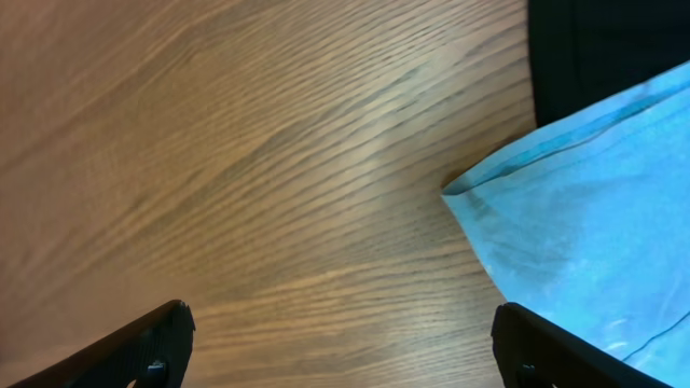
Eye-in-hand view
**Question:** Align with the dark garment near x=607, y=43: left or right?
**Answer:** right

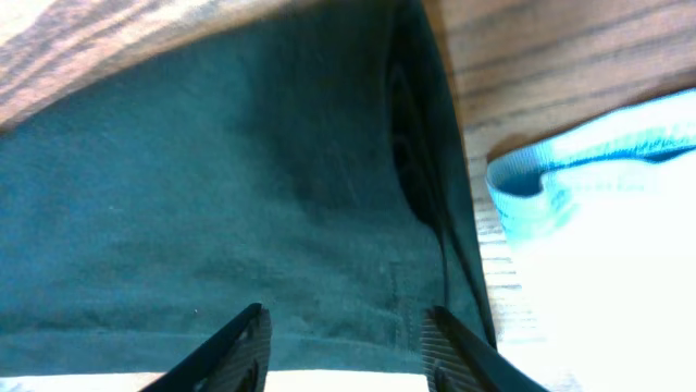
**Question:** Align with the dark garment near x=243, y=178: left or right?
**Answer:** left

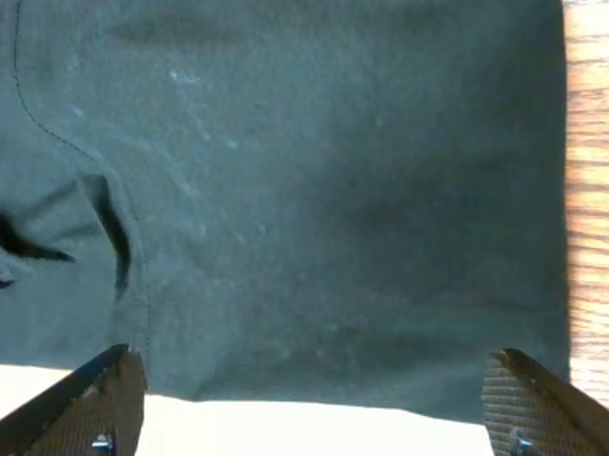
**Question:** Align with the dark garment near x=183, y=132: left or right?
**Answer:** left

